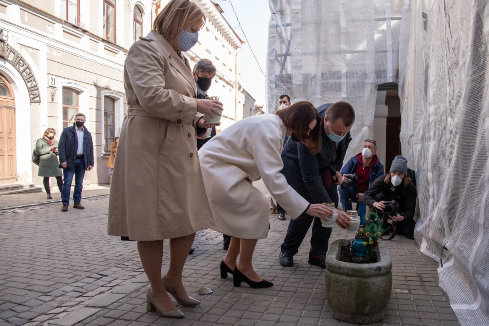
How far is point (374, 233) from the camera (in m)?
3.31
